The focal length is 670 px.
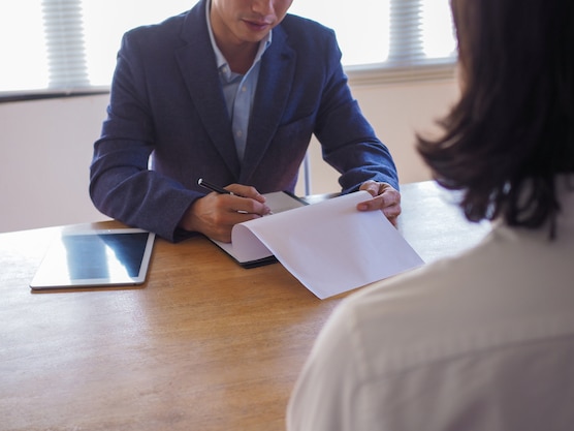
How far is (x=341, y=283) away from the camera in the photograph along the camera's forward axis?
3.82ft

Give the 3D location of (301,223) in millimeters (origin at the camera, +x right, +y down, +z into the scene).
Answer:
(28, 16, 1256)

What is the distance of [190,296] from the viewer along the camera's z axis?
116cm

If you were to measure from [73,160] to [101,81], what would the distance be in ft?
1.22

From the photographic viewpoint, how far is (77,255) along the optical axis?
4.39ft

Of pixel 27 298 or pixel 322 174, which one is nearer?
pixel 27 298

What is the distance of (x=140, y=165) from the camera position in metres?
1.62

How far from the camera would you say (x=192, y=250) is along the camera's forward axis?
1.36 m

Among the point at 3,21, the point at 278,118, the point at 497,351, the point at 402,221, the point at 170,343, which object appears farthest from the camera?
the point at 3,21

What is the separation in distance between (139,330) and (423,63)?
8.55 ft

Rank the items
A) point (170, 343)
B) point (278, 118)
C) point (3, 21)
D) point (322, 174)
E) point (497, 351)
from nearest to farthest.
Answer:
point (497, 351)
point (170, 343)
point (278, 118)
point (3, 21)
point (322, 174)

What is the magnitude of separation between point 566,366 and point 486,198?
15 centimetres

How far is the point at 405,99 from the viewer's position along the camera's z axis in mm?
3313

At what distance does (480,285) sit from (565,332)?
65 mm

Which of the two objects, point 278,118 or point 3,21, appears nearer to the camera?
point 278,118

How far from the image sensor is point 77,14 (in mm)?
2827

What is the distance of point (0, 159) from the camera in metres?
2.86

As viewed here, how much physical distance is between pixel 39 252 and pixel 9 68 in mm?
1744

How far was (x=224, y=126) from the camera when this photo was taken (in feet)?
5.71

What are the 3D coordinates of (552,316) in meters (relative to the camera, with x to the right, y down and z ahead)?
(0.19, 0.07, 0.48)

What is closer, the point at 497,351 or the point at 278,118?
the point at 497,351

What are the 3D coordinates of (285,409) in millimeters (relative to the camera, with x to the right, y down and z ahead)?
(-2, 242, 834)

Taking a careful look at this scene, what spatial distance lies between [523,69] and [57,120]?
8.78 ft
